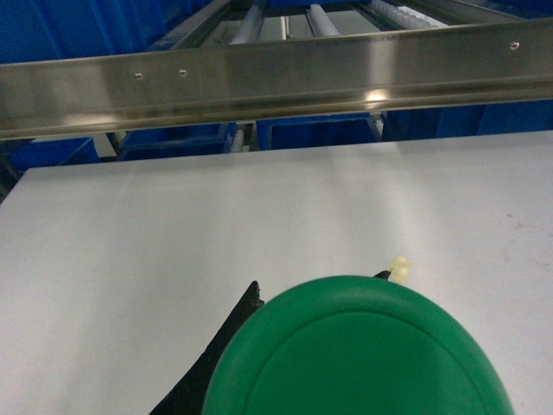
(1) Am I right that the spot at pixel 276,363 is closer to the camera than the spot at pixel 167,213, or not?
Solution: Yes
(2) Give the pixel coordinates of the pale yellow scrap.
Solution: 398,267
